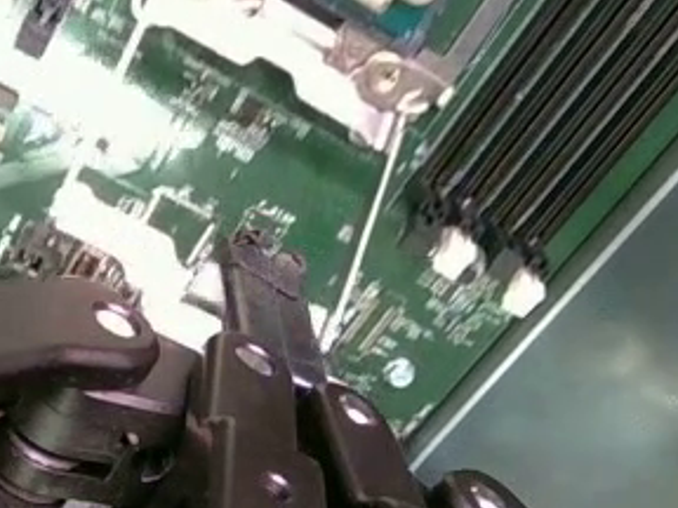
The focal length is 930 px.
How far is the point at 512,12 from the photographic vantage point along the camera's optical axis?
0.21 meters

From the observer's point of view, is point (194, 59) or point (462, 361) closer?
point (194, 59)

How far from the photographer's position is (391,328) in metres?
0.25

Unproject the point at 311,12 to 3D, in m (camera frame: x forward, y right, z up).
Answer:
(0.204, -0.006, 0.050)

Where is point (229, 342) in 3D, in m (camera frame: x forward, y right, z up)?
(0.123, -0.015, -0.012)

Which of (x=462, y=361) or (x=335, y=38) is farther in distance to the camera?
(x=462, y=361)

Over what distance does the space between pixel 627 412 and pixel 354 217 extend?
0.08m

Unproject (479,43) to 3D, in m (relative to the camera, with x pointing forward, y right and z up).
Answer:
(0.216, 0.029, 0.045)

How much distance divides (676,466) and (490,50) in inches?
3.77

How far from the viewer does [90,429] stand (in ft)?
0.34

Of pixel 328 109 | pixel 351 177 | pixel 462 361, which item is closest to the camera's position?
pixel 328 109

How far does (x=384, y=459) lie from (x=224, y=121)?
11.8 centimetres

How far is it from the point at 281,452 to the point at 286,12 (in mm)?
125

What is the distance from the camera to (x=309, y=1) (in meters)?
0.20

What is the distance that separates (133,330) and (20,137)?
118 mm

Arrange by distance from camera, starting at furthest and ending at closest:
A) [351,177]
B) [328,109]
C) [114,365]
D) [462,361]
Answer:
[462,361] > [351,177] > [328,109] > [114,365]

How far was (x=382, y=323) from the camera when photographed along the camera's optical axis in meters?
0.25

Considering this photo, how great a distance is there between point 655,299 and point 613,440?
1.31 inches

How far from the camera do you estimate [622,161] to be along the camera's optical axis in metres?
0.23

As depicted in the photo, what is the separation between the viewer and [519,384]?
243 mm

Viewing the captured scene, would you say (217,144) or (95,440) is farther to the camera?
(217,144)

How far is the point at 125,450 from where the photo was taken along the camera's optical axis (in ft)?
0.36

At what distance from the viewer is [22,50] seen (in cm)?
20.4
